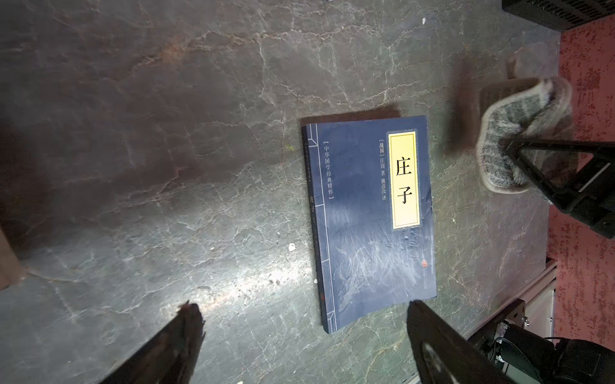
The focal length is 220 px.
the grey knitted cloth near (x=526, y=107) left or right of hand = Right.
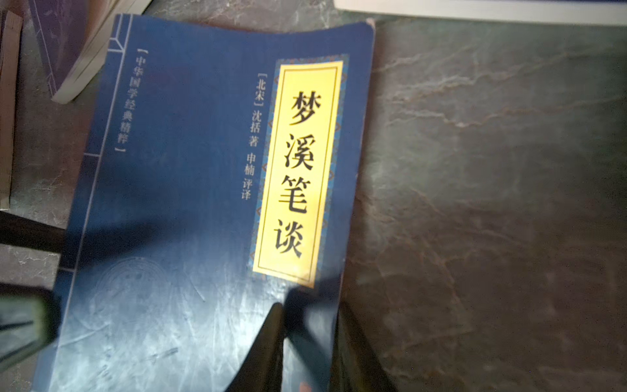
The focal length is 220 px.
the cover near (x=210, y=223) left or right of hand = Left.
